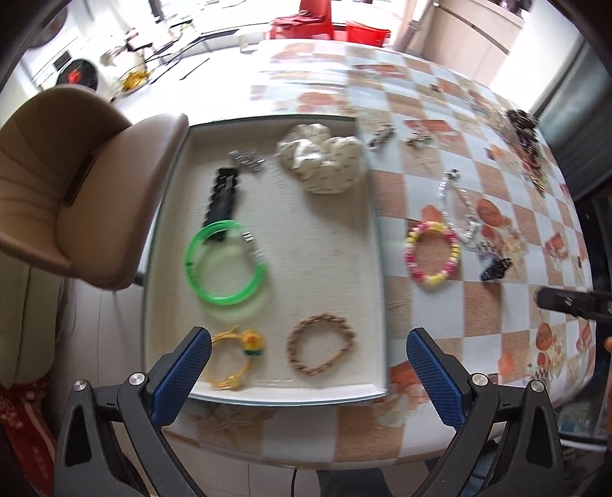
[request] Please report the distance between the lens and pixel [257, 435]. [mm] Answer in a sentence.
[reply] The camera is separated from pixel [257, 435] by 171 millimetres.
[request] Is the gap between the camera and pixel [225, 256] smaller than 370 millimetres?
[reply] Yes
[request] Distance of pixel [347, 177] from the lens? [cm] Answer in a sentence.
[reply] Pixel [347, 177] appears at a camera distance of 21.7 centimetres.
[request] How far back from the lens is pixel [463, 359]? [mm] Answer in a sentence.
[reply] In camera coordinates, pixel [463, 359] has a depth of 196 millimetres.
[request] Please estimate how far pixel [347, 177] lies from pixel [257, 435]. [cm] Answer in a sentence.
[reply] Pixel [347, 177] and pixel [257, 435] are 26.1 centimetres apart.
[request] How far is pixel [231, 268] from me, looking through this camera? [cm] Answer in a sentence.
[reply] Relative to the camera, pixel [231, 268] sits at a depth of 21.6 centimetres.
